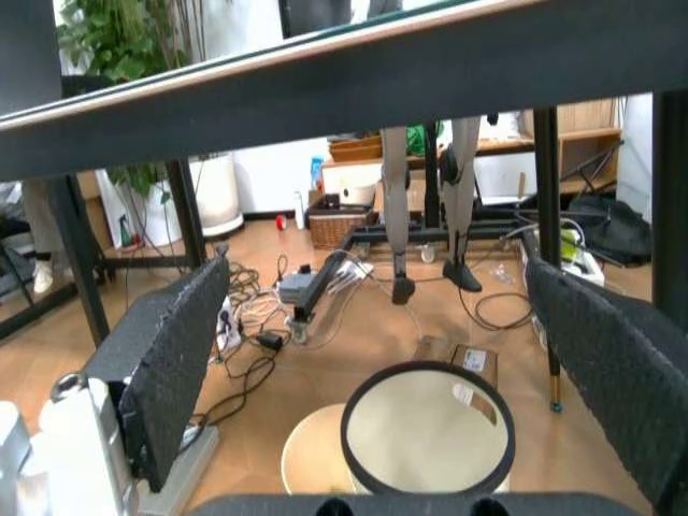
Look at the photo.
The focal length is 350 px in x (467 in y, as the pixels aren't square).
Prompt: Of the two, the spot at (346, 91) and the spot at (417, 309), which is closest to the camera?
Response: spot at (346, 91)

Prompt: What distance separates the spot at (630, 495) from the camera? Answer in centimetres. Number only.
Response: 80

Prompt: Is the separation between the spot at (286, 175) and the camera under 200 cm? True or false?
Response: False

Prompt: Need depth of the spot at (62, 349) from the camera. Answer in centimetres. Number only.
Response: 178

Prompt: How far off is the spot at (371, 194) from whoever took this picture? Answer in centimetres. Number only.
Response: 223

